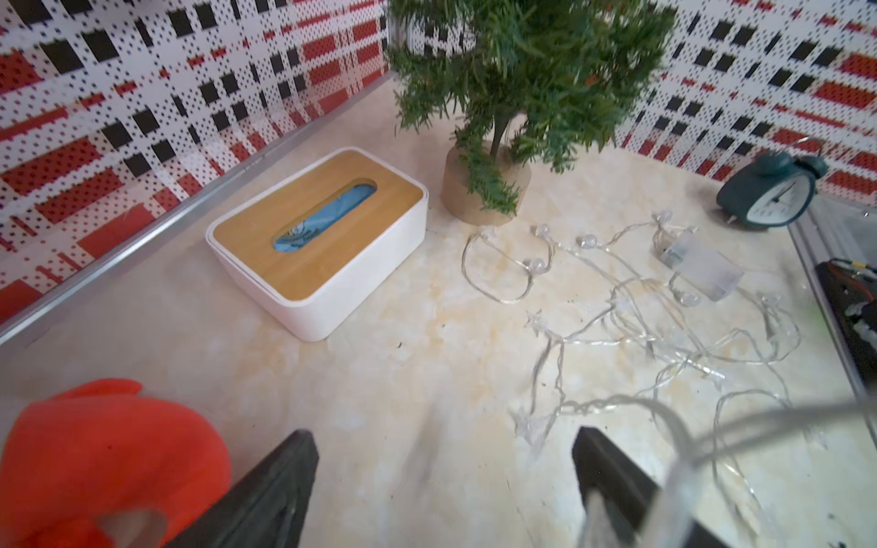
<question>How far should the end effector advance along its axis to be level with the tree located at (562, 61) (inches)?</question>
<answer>7.7in</answer>
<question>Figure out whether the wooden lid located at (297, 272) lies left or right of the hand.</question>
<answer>left</answer>
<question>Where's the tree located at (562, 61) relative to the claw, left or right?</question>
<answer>right</answer>
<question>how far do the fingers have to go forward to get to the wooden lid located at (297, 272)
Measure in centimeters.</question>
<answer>15.9cm</answer>
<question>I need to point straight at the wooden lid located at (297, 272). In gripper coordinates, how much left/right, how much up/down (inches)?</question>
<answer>left: 4.6in; down: 1.0in</answer>
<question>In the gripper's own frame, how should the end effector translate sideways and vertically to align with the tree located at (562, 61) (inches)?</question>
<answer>right: 3.3in; up: 4.5in</answer>
